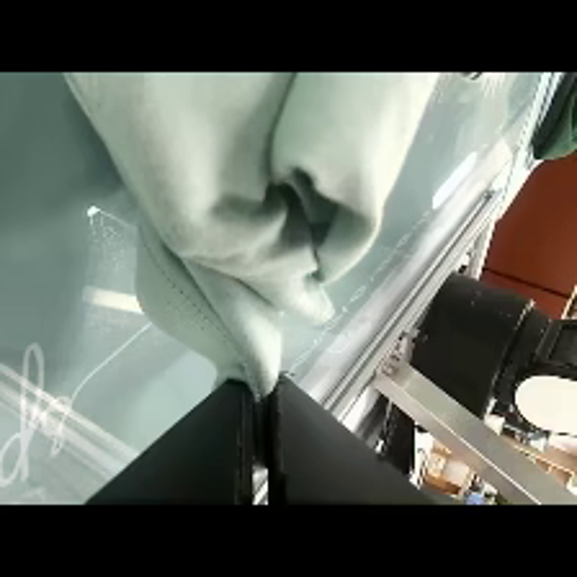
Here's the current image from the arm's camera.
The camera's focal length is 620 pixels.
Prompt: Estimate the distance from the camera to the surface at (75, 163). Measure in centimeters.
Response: 15.9

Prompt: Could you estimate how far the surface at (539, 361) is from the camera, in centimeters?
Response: 47.4

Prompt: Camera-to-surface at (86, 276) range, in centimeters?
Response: 17.9

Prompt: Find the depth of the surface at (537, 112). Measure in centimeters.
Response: 70.0

